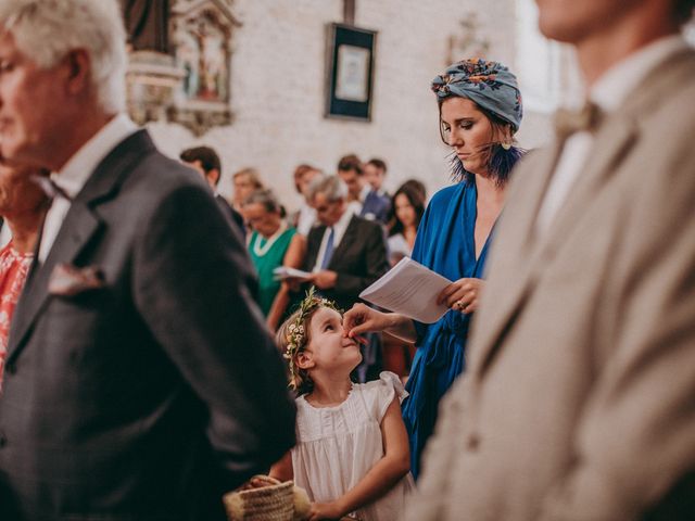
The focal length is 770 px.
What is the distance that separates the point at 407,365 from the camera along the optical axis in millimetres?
5578

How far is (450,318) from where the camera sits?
233 centimetres

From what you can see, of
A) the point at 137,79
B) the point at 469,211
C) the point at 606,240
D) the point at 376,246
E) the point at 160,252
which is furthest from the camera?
the point at 137,79

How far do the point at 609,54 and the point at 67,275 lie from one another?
87 cm

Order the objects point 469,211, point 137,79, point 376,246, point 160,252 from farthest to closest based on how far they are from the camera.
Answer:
1. point 137,79
2. point 376,246
3. point 469,211
4. point 160,252

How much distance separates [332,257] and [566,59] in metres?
10.2

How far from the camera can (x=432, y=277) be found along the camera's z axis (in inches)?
85.0

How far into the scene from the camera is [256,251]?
17.7 ft

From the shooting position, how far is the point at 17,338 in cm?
132

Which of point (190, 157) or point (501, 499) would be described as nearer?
point (501, 499)

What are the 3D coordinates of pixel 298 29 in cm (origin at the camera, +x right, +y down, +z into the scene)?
(-66, -307, 1023)

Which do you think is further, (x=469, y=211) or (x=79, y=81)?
(x=469, y=211)

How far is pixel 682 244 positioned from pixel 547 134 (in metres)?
13.5

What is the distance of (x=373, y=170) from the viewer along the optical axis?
8492 millimetres

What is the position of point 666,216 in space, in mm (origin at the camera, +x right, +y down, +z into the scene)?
(336, -46, 811)

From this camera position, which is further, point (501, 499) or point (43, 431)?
point (43, 431)

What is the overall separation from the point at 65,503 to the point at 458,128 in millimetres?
1566

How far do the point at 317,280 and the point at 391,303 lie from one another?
248cm

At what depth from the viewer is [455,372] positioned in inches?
90.0

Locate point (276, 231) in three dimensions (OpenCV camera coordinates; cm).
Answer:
(-50, -20, 544)

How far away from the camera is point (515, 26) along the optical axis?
13125 mm

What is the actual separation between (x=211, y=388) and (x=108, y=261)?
268mm

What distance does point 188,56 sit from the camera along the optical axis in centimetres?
921
